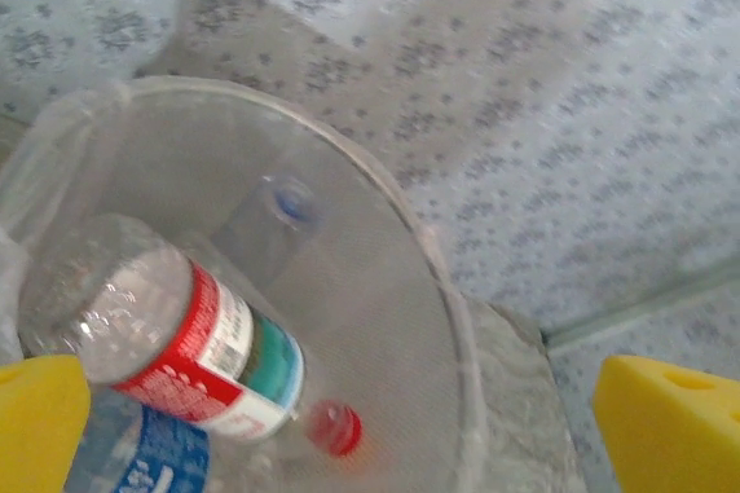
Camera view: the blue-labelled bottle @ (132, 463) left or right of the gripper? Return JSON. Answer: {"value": "left"}
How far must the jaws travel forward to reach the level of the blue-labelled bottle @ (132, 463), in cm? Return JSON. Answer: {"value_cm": 7.6}
